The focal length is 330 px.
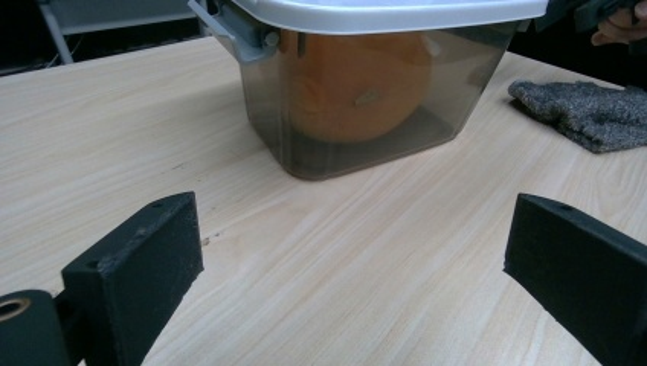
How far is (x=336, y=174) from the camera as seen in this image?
0.890ft

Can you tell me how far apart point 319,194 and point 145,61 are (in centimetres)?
31.9

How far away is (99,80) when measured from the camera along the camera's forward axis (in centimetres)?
37.0

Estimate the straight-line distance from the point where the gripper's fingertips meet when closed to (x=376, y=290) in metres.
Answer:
0.11

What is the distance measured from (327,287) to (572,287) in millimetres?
140

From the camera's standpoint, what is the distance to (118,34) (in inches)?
76.09

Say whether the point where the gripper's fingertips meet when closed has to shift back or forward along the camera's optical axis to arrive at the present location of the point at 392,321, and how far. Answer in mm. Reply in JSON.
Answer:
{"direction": "forward", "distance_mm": 71}

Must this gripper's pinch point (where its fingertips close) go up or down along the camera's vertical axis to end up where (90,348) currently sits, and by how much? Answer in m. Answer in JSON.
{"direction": "down", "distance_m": 0.022}

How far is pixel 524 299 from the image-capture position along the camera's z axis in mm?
201

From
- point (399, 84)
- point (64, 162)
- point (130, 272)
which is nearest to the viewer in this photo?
point (130, 272)

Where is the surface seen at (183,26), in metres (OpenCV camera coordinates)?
(-0.890, -1.005, 2.116)

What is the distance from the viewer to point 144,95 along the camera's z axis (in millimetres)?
353

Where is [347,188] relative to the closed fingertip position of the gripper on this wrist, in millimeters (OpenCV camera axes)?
(9, -2, 153)

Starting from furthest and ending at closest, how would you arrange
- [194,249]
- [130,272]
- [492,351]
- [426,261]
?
[426,261], [492,351], [194,249], [130,272]

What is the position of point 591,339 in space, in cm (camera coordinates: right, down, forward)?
(5.7, 3.3, 7.0)

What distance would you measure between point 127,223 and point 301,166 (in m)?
0.19

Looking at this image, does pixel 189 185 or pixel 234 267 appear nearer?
pixel 234 267

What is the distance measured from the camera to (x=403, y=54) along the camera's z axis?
22.0 centimetres

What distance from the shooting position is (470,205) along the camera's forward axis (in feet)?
0.86

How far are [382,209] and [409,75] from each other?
0.328 feet

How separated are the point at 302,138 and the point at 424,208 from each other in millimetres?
108

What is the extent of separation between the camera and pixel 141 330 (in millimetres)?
64

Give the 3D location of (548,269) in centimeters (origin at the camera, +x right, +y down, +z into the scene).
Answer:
(5.5, 2.1, 7.9)

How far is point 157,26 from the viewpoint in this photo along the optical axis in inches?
80.31

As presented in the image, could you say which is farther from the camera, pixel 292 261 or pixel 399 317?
pixel 292 261

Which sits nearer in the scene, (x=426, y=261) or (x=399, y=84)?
(x=426, y=261)

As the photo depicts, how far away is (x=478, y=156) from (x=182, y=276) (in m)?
0.30
